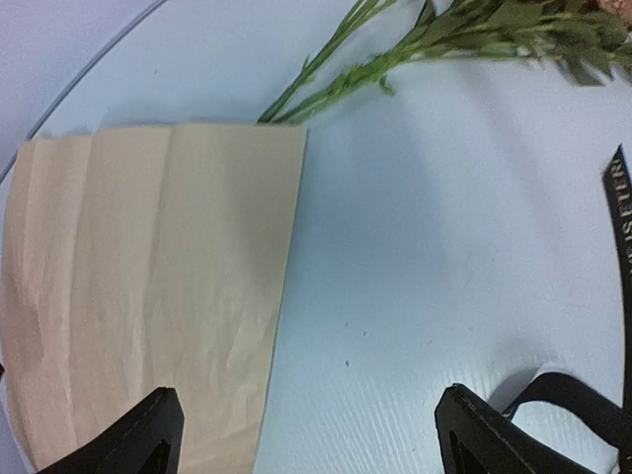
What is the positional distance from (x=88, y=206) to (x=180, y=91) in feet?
0.523

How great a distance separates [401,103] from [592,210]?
14.5cm

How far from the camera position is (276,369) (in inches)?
8.93

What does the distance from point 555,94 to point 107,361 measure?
0.447m

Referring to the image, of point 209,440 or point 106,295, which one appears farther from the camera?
point 106,295

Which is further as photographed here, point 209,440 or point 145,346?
point 145,346

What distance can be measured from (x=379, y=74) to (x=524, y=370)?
8.42 inches

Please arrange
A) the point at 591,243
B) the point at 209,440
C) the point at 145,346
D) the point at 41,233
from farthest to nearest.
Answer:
the point at 41,233 → the point at 145,346 → the point at 209,440 → the point at 591,243

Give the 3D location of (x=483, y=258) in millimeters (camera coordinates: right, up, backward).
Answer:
(105, -12, -186)

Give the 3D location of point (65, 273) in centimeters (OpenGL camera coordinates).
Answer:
(-28.1, -4.1, -32.4)

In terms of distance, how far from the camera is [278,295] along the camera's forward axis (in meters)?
0.229

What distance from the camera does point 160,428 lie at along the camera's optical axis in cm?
8.0

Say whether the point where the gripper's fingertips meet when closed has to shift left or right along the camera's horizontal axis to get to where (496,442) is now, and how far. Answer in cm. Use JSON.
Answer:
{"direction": "right", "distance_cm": 4.1}

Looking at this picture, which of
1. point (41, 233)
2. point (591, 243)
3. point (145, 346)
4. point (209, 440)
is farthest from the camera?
point (41, 233)

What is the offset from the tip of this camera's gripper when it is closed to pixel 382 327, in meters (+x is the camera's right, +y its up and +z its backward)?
(0.044, -0.005, -0.111)

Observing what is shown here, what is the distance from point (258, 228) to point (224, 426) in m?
0.161

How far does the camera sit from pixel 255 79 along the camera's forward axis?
248 millimetres

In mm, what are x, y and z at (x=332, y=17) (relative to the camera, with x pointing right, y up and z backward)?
(18, 173, -229)

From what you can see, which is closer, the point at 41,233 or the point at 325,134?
the point at 325,134

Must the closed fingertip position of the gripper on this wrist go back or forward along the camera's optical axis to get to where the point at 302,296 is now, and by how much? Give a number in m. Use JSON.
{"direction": "forward", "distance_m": 0.130}

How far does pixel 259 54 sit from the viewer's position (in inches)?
9.79

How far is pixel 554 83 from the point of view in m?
0.171

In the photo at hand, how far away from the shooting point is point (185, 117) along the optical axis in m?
0.270

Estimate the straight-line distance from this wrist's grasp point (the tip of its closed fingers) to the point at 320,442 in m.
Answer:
0.152

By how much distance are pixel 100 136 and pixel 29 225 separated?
198mm

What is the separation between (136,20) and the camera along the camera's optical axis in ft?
1.053

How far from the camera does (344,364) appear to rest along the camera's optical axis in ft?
0.693
